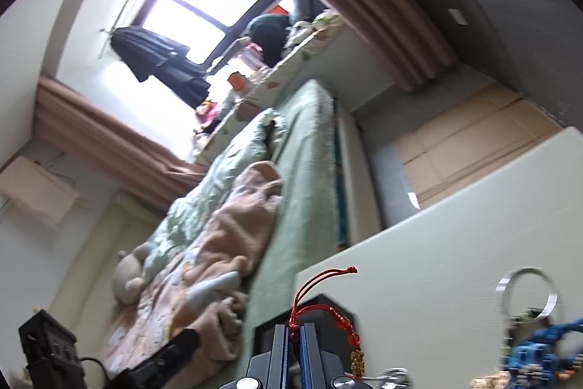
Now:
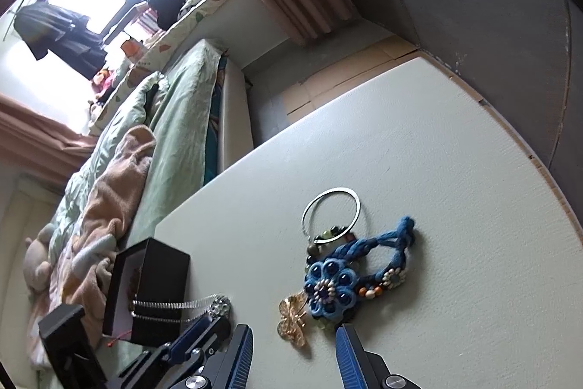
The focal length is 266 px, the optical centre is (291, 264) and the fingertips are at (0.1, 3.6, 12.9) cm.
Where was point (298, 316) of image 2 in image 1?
out of view
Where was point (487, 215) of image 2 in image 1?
out of view
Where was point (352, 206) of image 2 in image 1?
[545, 288]
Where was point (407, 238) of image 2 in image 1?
out of view
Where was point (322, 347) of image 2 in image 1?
out of view
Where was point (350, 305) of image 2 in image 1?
[547, 387]
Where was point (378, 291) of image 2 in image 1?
[573, 375]
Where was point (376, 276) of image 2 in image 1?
[569, 360]
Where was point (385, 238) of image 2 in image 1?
[578, 323]
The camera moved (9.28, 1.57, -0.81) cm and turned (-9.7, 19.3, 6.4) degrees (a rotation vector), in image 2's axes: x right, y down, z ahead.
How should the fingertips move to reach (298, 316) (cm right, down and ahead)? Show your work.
Match in image 1: out of view, so can't triangulate
Depth by eye ≈ 19.1 cm
Right of the camera = (x − centre x) × depth ÷ focal length = (298 − 291) × 19.1 ÷ 266 = 0.5 cm
Down from the camera = (y − centre y) × depth ÷ focal length = (316 − 264) × 19.1 ÷ 266 = 3.7 cm
From the fingertips = (right, down, depth) − fingertips = (0.5, 3.7, 19.1) − (0.1, 3.6, 12.9) = (0.4, 0.1, 6.2) cm
Would closing now pinch that exact spot? no
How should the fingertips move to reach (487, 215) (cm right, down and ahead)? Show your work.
Match in image 1: out of view, so can't triangulate
Depth by eye ≈ 13.2 cm
Right of the camera ≈ 12.3 cm
Down from the camera ≈ -3.1 cm
From the fingertips = (right, down, depth) − fingertips = (12.3, -3.1, 13.2) − (0.1, 3.6, 12.9) = (12.2, -6.7, 0.3) cm
Would closing now pinch that exact spot? no
